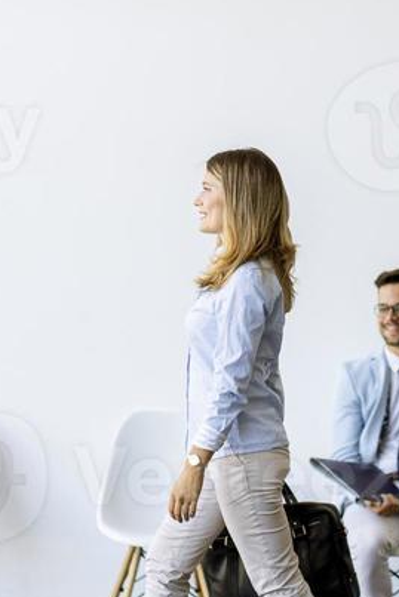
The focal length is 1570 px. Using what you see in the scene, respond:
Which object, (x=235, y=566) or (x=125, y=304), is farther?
(x=125, y=304)

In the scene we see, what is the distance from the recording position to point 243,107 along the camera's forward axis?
19.3 feet

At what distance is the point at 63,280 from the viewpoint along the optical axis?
234 inches

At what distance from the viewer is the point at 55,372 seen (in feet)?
19.6

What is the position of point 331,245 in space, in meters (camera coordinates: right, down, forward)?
(0.50, -0.20, 5.90)

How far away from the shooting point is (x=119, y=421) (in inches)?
234

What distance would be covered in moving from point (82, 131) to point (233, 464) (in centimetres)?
233

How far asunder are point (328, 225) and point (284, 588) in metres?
2.19

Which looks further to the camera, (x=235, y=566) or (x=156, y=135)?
(x=156, y=135)

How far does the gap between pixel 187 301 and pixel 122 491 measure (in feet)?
2.40

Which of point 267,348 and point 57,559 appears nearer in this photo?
point 267,348

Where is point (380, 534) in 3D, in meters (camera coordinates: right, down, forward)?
(0.61, 0.79, 5.33)

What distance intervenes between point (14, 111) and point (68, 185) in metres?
0.35

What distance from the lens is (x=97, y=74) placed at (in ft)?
19.4

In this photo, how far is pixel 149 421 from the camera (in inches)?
233

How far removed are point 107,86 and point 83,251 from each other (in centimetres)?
63

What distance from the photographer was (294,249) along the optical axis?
401cm

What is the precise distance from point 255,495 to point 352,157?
2.24m

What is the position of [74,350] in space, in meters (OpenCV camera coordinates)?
(-0.47, 0.19, 5.96)

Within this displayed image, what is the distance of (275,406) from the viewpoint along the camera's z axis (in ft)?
13.0

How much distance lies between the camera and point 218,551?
13.3ft
